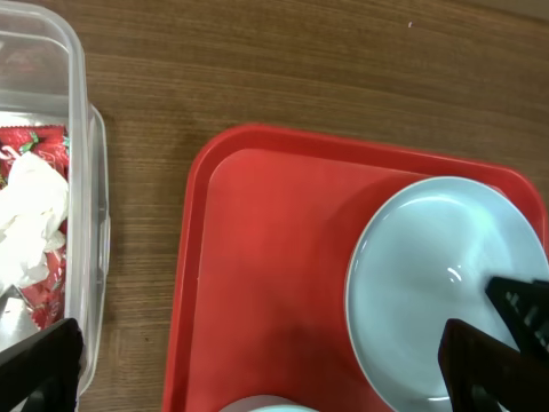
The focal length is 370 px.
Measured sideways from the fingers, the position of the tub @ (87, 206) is seven centimetres to the left.
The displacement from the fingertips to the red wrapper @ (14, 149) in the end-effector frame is fifteen centimetres to the left, one centimetre up and fourteen centimetres forward.
